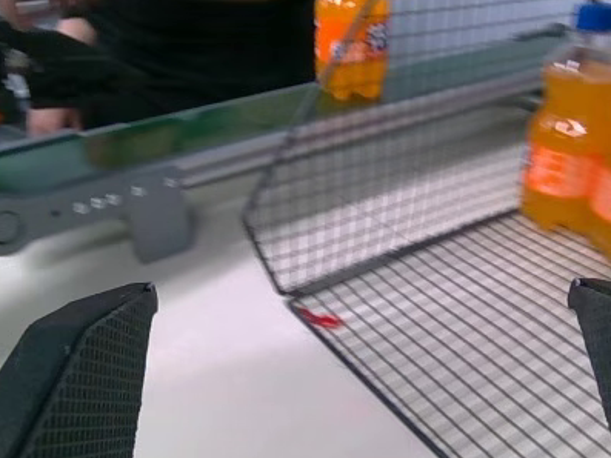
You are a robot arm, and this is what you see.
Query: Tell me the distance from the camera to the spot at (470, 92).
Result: 57.6cm
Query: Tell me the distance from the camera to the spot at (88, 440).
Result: 7.1cm
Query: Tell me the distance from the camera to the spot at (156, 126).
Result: 48.6cm
